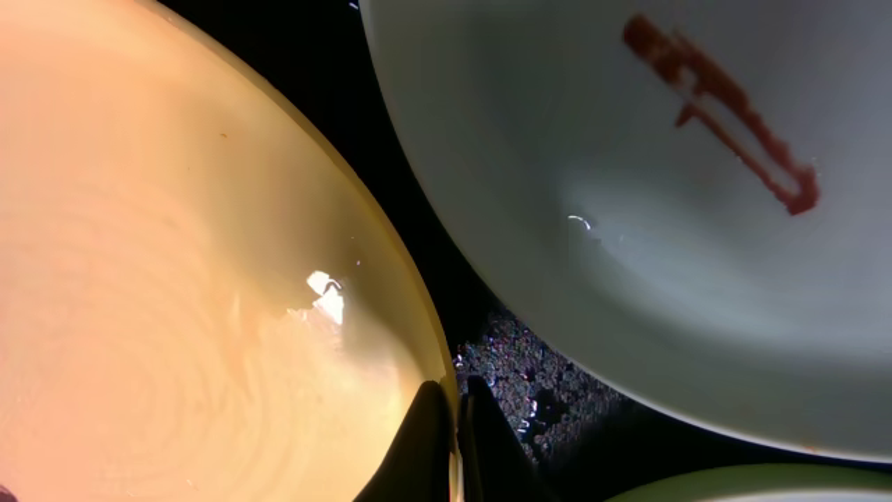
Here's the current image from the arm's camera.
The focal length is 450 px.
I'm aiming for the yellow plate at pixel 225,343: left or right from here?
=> left
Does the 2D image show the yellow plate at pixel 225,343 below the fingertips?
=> no
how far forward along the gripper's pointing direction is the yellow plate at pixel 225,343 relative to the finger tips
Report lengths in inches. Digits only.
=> 0.4
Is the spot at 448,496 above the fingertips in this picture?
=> no
